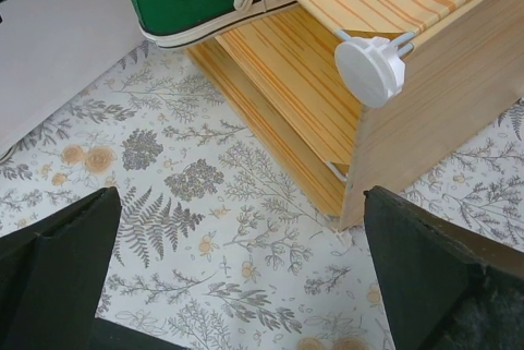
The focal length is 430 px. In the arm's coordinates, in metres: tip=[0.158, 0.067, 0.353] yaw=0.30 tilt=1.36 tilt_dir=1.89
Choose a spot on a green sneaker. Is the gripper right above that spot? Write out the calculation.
Green sneaker: pixel (191, 0)
Going straight down, the gripper lands at: (287, 311)
Offset right in the image ≈ -0.069 m
Offset up in the image ≈ 0.259 m
Image right, in the arm's axes = (cos(yaw), sin(yaw)) = (cos(0.30), sin(0.30)) = (0.955, 0.296)
Image up, in the arm's axes = (-sin(yaw), cos(yaw)) = (-0.296, 0.955)
Move = offset right · image right + offset up · image up = -0.069 · (0.955, 0.296) + 0.259 · (-0.296, 0.955) = (-0.143, 0.227) m
Goal = tip + move = (0.158, 0.067) + (-0.143, 0.227) = (0.015, 0.294) m
Distance to move = √((-0.143)² + 0.227²) = 0.268 m
Lined up (within 0.02 m)? 0.268 ≥ 0.02, so no
